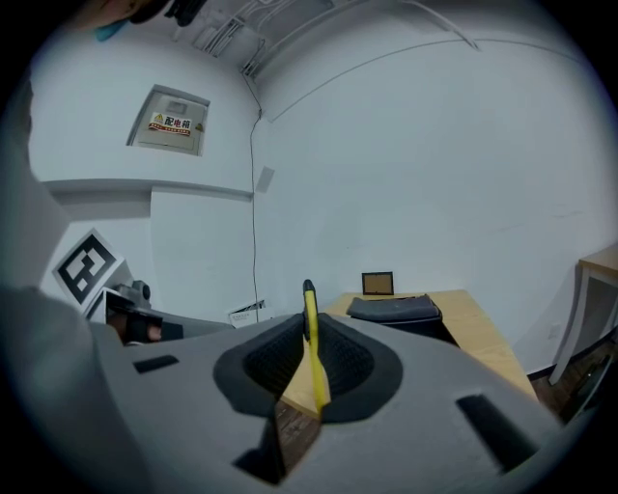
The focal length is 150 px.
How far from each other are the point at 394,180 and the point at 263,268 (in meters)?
1.004

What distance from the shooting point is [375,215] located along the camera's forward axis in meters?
0.654

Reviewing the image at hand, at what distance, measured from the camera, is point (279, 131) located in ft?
3.237

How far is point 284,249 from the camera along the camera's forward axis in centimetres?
100.7

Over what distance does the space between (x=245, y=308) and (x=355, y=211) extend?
0.920 meters

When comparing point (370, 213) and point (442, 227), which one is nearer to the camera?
point (442, 227)

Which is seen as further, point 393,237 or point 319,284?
point 319,284

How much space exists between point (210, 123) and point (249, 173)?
19.50 inches

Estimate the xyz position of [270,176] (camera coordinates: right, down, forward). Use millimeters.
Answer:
(-296, -515, 1031)

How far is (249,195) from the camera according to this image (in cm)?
101.9

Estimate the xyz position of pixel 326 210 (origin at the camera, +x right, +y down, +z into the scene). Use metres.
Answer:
(0.095, -0.185, 0.803)

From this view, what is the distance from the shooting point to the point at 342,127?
70.1 centimetres

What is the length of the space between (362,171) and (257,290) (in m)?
1.014

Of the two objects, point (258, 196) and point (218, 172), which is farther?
point (258, 196)

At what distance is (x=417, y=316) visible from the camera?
295 mm

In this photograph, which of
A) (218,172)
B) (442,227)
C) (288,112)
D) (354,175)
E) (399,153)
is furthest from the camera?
(288,112)

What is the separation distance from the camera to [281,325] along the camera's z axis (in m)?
0.083

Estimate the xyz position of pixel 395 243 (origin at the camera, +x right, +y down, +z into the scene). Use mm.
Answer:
(388, 0, 608)

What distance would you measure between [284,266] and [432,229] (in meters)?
0.892

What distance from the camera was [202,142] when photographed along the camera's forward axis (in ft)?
2.381

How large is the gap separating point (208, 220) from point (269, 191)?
49.8 cm

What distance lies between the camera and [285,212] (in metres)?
0.985

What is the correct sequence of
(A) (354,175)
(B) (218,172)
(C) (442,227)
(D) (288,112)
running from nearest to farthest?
(C) (442,227)
(A) (354,175)
(B) (218,172)
(D) (288,112)
